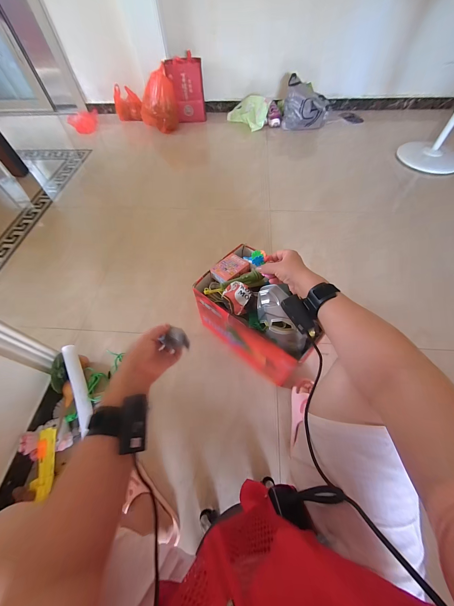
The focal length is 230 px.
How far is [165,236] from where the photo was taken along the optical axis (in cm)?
126.0

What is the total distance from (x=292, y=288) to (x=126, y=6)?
2.644 metres

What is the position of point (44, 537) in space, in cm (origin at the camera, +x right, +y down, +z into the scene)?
(-20.3, 26.0, 25.5)

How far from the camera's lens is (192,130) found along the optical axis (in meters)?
2.011

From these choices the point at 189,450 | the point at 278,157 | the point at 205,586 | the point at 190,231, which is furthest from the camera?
the point at 278,157

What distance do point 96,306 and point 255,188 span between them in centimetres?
115.1

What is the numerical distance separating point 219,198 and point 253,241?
16.87 inches

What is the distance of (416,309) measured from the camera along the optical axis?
1.014 m

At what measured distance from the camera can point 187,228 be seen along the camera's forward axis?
4.236ft

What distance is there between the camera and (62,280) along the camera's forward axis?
109.6 cm

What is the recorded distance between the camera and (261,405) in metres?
0.787

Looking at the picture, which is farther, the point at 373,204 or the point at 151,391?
the point at 373,204

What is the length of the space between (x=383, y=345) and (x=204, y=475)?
664 millimetres

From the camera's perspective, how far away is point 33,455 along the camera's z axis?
2.193 ft

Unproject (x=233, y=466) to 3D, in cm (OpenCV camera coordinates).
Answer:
(1.9, 50.4, 70.5)

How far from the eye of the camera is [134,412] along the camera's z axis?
31.0 centimetres

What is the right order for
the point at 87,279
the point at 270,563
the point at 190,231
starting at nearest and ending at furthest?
the point at 270,563 → the point at 87,279 → the point at 190,231

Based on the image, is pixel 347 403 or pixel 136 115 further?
pixel 136 115

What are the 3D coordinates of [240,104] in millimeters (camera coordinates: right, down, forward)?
(124, -1812, 2087)

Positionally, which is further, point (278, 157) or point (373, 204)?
point (278, 157)

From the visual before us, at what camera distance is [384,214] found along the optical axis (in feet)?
4.004

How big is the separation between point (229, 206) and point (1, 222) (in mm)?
1377

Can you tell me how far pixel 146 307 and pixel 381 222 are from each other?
1286 mm
